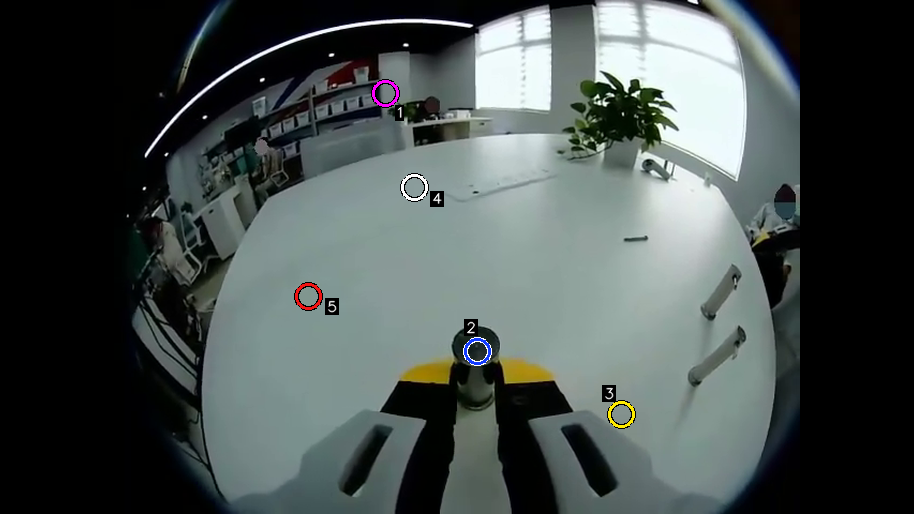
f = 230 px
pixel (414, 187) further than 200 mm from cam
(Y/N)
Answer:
Y
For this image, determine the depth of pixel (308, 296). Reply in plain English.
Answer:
The camera is 193 mm from pixel (308, 296).
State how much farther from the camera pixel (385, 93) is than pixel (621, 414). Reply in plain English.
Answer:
The gap is 3409 mm.
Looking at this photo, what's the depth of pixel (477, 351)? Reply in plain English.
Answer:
86 mm, roughly.
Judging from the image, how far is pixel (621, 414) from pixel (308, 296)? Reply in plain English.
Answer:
294 mm or so.
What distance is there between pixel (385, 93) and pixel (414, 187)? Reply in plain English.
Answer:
Straight line: 4863 mm.
